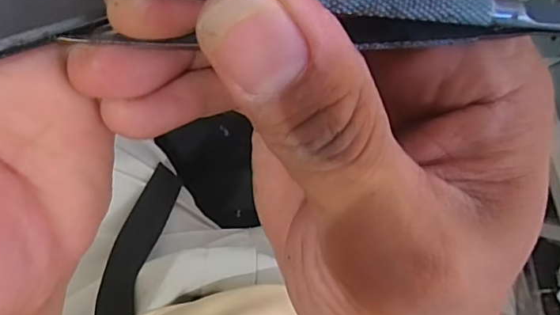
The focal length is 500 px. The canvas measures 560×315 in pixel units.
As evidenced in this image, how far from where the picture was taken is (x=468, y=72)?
10.8 centimetres

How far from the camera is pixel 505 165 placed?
11.3 cm

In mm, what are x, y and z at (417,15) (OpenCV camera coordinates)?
(25, -26, 95)

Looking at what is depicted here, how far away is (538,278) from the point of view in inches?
41.40

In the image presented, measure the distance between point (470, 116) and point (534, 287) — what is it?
1.04 m

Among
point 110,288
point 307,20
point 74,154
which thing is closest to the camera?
point 307,20

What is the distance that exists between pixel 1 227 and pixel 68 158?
0.068 ft

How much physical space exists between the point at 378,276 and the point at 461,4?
54mm

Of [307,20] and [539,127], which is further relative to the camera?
[539,127]

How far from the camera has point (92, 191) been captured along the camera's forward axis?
0.363ft

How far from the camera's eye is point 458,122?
0.11 m

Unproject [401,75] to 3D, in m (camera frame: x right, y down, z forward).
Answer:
(0.026, -0.018, 0.113)

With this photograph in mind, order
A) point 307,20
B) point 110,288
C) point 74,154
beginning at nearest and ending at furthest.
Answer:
point 307,20 → point 74,154 → point 110,288

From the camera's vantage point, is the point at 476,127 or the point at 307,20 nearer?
the point at 307,20

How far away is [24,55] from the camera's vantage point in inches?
3.54

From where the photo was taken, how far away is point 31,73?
9.1 centimetres

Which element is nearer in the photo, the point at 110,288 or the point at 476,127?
the point at 476,127

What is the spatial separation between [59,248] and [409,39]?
3.33 inches

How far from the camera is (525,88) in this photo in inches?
4.40

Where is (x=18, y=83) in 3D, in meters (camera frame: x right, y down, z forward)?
(-0.050, -0.014, 0.090)

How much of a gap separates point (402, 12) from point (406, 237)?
0.136ft

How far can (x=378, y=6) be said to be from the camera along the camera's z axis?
92 millimetres
